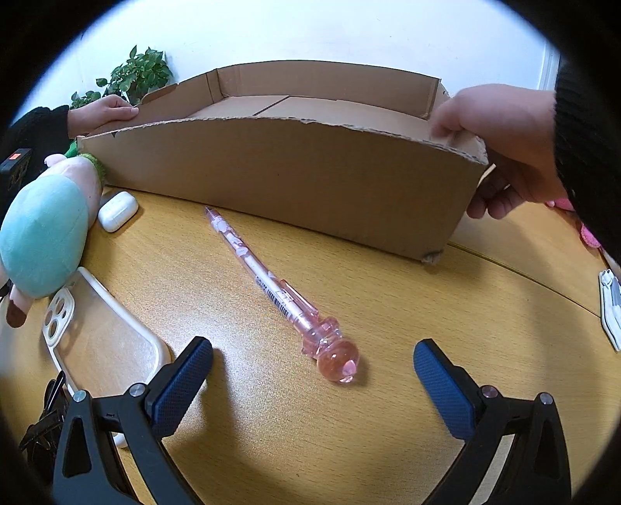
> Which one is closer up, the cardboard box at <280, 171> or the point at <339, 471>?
I'd say the point at <339, 471>.
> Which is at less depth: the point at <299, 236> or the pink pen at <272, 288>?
The pink pen at <272, 288> is in front.
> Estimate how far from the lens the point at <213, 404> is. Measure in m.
0.094 meters.
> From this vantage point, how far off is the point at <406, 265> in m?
The depth is 0.142 meters.
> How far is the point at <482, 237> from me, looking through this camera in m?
Looks like 0.160 meters.
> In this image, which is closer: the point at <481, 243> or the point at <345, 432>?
Pretty sure it's the point at <345, 432>.
